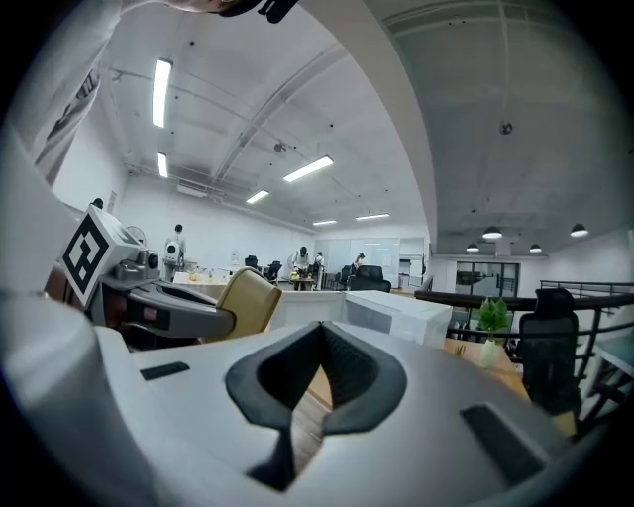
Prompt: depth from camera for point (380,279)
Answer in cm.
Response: 171.4 centimetres

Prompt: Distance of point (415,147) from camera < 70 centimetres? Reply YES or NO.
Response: NO

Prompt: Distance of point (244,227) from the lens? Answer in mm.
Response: 5177 millimetres

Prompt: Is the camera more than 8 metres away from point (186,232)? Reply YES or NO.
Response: NO

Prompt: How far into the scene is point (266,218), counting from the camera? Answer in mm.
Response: 5784 millimetres

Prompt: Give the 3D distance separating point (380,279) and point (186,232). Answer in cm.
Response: 538.2 centimetres

